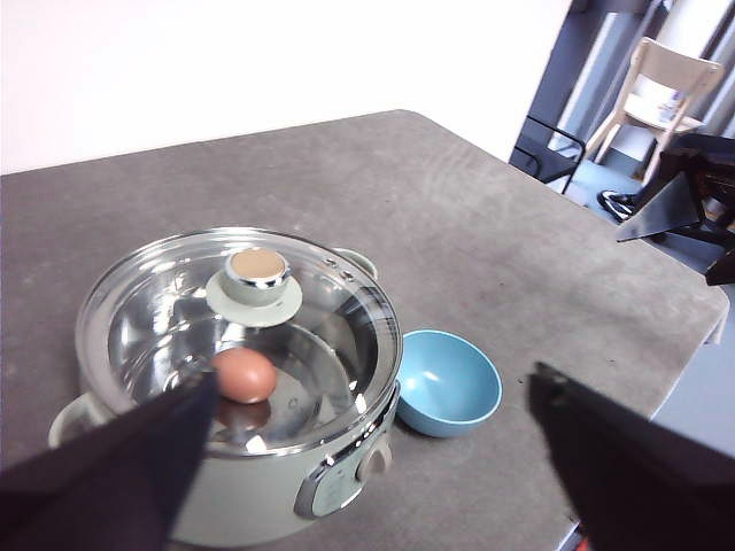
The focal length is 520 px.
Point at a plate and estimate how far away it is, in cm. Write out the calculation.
Position in the image: (447, 382)
Endpoints: (444, 438), (456, 335)
Size in pixels = sqrt((456 - 444)^2 + (438 - 335)^2) = 104 px
Actual size ≈ 11.1 cm
Depth = focal length * actual size / size in pixels = 520 * 11.1 / 104 = 55.5 cm
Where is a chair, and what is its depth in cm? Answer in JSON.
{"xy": [666, 86], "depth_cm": 261.8}
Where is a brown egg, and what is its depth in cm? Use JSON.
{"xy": [242, 375], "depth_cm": 43.8}
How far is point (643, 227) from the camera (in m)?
0.526
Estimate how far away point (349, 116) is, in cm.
111.7
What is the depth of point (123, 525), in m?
0.091
